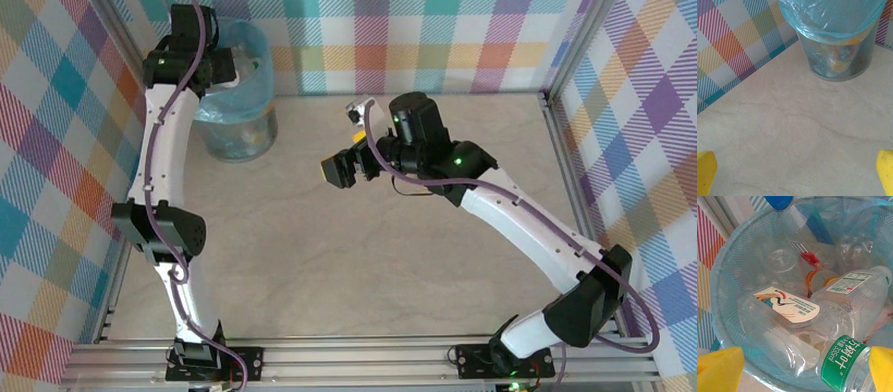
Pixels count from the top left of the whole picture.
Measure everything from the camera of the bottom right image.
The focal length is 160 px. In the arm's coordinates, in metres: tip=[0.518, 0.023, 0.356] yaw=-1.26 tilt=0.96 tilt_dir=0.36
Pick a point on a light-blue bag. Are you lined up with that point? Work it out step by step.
Light-blue bag: pixel (720, 284)
Spot straight below the gripper: (809, 362)
Offset right in the picture ≈ -0.105 m
Offset up in the picture ≈ 0.091 m
Picture right, in the arm's axes = (cos(yaw), sin(yaw)) = (cos(-1.26), sin(-1.26)) = (0.306, -0.952)
Picture up, in the arm's axes = (-sin(yaw), cos(yaw)) = (0.952, 0.306)
Move = offset right × picture right + offset up × picture up = -0.105 × (0.306, -0.952) + 0.091 × (0.952, 0.306) = (0.055, 0.128) m
New position = tip + move = (0.518, 0.023) + (0.055, 0.128) = (0.573, 0.151) m
Length of the move = √(0.055² + 0.128²) = 0.139 m
Lined up (within 0.02 m)? 0.139 ≥ 0.02, so no
